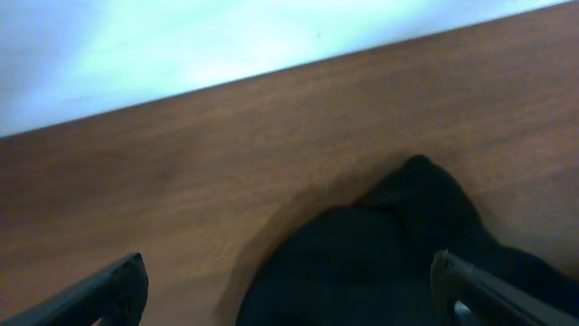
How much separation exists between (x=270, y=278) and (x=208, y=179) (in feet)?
0.301

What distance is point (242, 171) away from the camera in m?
0.243

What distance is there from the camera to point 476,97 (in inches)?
10.26

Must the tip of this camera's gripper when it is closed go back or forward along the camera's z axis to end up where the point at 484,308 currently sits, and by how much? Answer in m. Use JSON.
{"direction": "back", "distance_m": 0.026}

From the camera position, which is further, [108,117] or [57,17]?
[108,117]

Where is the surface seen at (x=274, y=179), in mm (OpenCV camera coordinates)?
(-13, 13, 241)

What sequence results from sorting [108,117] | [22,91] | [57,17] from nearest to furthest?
[57,17]
[22,91]
[108,117]

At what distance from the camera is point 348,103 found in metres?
0.258

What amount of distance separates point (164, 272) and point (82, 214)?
83 mm

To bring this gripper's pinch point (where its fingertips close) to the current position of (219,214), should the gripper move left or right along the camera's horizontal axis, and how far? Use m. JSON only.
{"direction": "left", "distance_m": 0.055}

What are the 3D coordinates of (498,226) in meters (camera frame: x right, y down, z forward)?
(0.168, 0.051, 0.233)

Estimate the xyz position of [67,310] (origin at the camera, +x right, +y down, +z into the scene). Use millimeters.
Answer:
(-48, 32, 63)

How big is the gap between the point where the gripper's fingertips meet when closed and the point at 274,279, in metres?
0.131

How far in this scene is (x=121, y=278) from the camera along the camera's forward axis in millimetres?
82

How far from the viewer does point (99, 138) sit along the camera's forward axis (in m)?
0.249

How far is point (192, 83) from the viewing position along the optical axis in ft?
0.826

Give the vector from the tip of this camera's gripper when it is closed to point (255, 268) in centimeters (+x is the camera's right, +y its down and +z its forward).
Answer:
(-2.5, 4.7, 12.9)

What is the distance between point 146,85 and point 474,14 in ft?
0.980

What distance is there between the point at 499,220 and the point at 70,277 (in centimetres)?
34.0

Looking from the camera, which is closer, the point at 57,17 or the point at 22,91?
the point at 57,17

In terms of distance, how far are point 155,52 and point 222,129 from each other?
0.077m

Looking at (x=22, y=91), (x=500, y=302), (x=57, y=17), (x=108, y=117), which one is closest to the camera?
(x=500, y=302)

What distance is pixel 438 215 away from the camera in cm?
22.4

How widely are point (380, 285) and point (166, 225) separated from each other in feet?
0.560

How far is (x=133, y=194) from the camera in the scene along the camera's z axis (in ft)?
0.780

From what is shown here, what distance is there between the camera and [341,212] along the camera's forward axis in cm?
23.2

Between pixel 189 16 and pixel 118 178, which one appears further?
pixel 118 178
